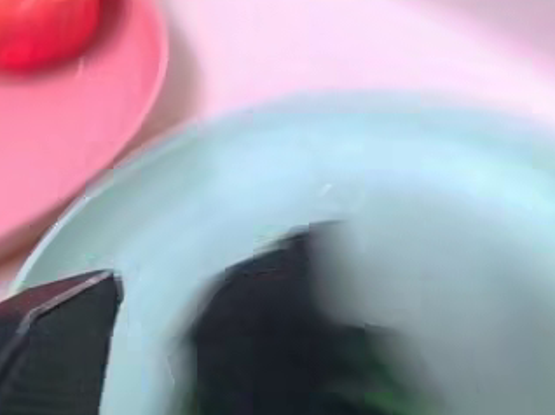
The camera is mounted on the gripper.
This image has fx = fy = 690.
[request] How do the point at (203, 340) and the point at (358, 203) compare, which is closer to the camera? Tell me briefly.
[reply] The point at (203, 340), I think.
[request] Tell me the distance between the camera and the point at (383, 124). Measure in millimeters. Tell me briefly.
[reply] 230 mm or so.
[request] What distance separates the point at (203, 340) from the point at (14, 227), in millimeters? Answer in a sentence.
[reply] That's roughly 63 mm.
[request] Which of the point at (208, 353) and the point at (205, 239) is the camera farther from? Answer in a sentence.
[reply] The point at (205, 239) is deeper.
[request] What depth does the camera see the point at (529, 276) at, in millimeters? Tell me briefly.
[reply] 193 mm or so.
[request] Is the separation between the point at (14, 227) and the camera under 400 mm? Return a boolean.
[reply] true
